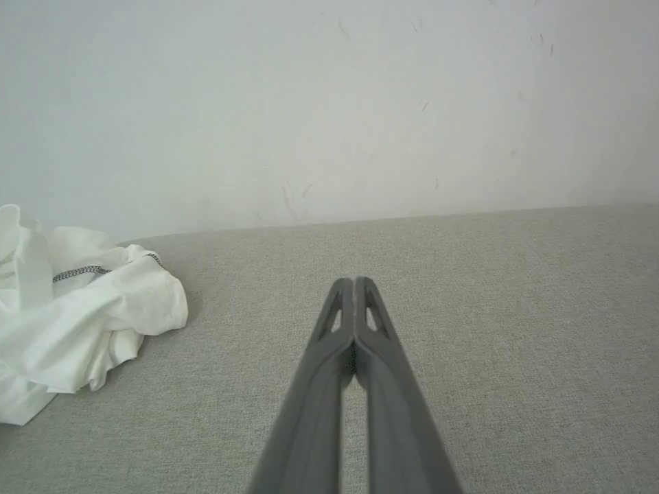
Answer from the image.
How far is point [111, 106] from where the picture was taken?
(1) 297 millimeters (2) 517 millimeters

2

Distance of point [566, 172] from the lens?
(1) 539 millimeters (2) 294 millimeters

1

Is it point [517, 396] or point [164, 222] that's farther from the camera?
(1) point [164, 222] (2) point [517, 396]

1

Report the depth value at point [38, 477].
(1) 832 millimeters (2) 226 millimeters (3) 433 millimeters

2

